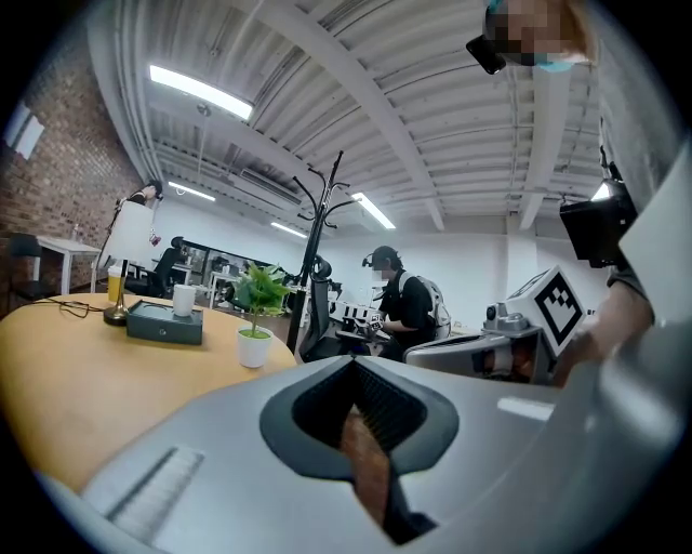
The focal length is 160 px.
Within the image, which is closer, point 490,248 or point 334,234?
point 490,248

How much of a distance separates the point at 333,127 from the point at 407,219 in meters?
2.644

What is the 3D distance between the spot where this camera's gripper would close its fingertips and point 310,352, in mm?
1153

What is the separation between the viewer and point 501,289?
2.385 metres

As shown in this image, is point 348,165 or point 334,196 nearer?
point 348,165

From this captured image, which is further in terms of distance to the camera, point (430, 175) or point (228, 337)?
point (430, 175)

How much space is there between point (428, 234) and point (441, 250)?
0.473 metres

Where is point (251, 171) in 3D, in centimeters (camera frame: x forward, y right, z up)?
(249.7, -183.7, 193.9)

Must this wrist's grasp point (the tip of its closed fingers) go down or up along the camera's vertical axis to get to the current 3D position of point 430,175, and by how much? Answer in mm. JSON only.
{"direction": "up", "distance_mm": 1597}

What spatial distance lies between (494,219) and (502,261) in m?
0.870

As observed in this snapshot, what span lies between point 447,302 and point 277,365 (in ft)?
10.884

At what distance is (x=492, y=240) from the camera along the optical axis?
2.569 m

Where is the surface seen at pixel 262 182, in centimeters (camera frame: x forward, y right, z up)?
(272.4, -170.3, 180.9)

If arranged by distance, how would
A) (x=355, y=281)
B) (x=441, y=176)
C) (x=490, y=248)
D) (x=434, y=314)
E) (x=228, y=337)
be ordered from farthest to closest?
(x=355, y=281), (x=490, y=248), (x=441, y=176), (x=434, y=314), (x=228, y=337)

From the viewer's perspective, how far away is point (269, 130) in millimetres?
1758

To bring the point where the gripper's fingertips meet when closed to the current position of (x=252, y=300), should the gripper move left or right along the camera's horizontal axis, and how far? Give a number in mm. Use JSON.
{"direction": "left", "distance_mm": 272}

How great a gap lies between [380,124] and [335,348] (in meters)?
2.165

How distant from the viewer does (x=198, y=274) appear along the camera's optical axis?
154.84 inches

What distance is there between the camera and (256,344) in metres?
0.382

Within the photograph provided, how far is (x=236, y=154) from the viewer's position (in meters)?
2.225

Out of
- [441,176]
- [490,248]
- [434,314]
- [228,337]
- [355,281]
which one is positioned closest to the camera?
[228,337]

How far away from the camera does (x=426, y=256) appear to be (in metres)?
3.339

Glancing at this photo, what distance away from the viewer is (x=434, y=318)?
1.147 metres

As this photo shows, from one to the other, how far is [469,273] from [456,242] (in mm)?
673

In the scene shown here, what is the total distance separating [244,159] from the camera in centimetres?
238.3

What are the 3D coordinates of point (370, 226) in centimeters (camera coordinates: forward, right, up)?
(392.0, 50.3, 119.2)

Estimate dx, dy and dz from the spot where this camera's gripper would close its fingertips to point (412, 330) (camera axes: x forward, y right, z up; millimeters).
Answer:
(894, 401, -309)
